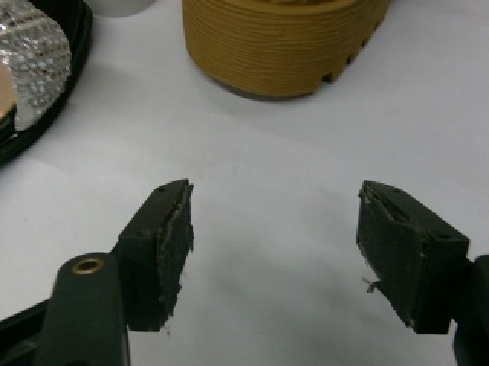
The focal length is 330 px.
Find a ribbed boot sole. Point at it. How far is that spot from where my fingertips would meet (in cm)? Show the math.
Where the fingertips would meet: pixel (271, 202), depth ≈ 11.2 cm
Ribbed boot sole: pixel (281, 40), depth ≈ 13.3 cm
Ahead = object depth - fingertip depth = 13.3 - 11.2 = 2.1 cm
Right of the fingertips ≈ 0.6 cm
Down from the fingertips ≈ -6.4 cm
Total distance = √(ahead² + right² + down²) = √(2.1² + 0.6² + (-6.4)²) = 6.8 cm
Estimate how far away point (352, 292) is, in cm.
11.5
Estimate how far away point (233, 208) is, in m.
0.132
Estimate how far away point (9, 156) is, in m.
0.144
